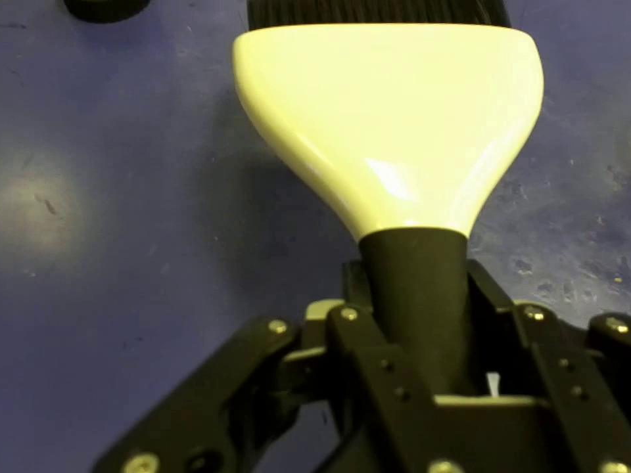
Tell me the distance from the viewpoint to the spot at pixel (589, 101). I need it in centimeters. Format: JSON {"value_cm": 34.9}
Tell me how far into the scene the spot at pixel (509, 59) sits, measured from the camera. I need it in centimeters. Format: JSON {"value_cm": 20.8}
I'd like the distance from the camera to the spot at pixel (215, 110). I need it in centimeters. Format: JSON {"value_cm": 33.2}
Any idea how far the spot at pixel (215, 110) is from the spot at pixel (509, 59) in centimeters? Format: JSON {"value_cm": 19.7}
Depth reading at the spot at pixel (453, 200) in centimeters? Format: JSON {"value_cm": 17.1}
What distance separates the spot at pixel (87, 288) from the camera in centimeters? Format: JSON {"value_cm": 26.8}
